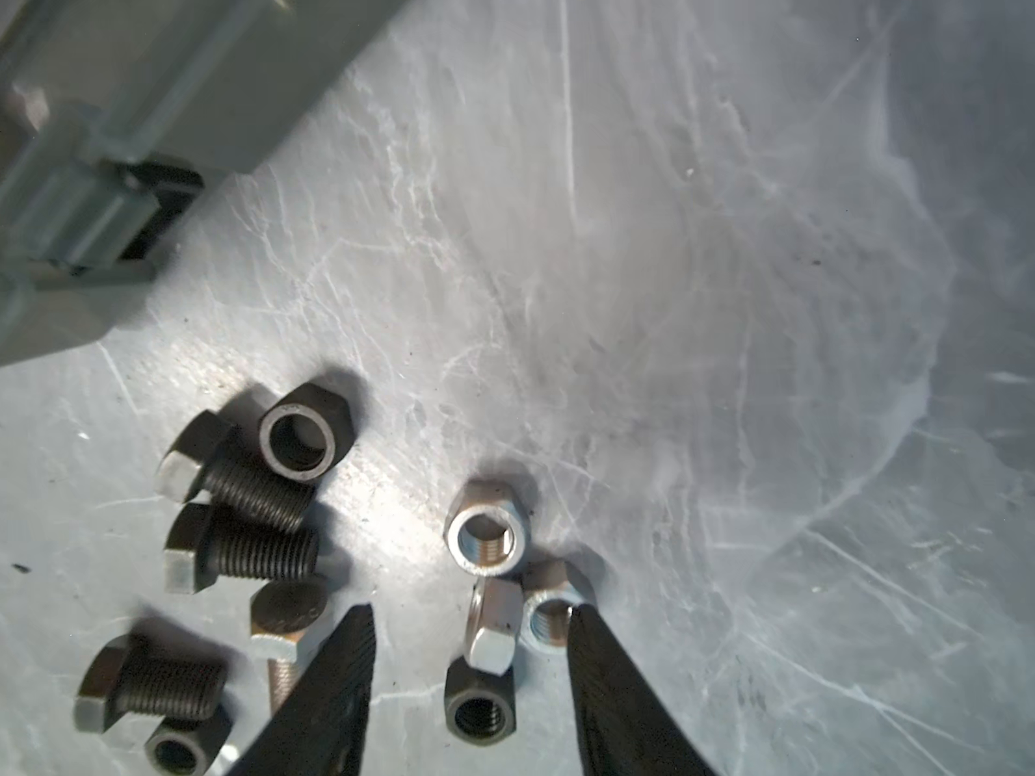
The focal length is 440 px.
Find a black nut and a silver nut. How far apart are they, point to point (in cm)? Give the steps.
Black nut: pixel (478, 691), depth ≈ 14.1 cm
Silver nut: pixel (487, 521), depth ≈ 14.0 cm
Gap in the image plane ≈ 5.2 cm
Depth gap = 14.1 - 14.0 = 0.1 cm
Distance = sqrt(gap in the image plane^2 + depth gap^2) = sqrt(5.2^2 + 0.1^2) = 5.2 cm
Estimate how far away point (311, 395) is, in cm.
12.7
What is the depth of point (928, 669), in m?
0.145
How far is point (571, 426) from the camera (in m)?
0.132
